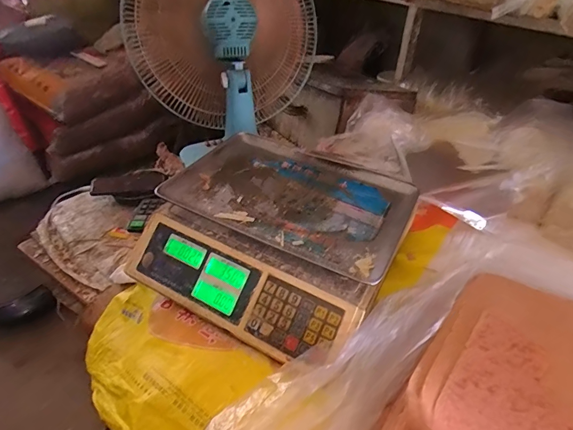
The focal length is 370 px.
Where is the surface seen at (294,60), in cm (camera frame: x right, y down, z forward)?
(1.9, -35.6, 86.5)

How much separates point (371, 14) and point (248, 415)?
159.5cm

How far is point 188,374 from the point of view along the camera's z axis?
0.438 m

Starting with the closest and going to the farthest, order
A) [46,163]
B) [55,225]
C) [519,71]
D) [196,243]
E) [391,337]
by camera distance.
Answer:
1. [391,337]
2. [196,243]
3. [55,225]
4. [519,71]
5. [46,163]

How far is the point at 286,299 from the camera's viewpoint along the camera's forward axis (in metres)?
0.460

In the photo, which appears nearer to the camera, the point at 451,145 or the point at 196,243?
the point at 196,243

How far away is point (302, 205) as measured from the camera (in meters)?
0.546

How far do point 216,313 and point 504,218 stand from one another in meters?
0.504

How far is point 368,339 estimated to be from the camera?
42.5cm

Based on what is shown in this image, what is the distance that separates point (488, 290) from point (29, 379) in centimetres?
106.9

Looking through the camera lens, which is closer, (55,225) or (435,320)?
(435,320)

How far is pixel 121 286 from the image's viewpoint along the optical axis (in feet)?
2.073

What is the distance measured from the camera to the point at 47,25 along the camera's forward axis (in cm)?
133.8

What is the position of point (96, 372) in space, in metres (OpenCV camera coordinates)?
(-0.280, 0.232, 0.551)

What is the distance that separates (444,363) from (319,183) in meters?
0.302

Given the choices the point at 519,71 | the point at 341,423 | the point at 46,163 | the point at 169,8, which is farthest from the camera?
the point at 46,163

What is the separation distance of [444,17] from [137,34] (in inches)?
35.40

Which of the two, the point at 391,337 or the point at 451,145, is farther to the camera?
the point at 451,145

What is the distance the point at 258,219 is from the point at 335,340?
0.188 m

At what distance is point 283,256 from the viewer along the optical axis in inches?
19.08

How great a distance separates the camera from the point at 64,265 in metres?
0.703

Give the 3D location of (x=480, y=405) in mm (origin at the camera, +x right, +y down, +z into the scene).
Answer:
(190, 187, 367)

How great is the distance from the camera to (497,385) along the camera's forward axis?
384mm
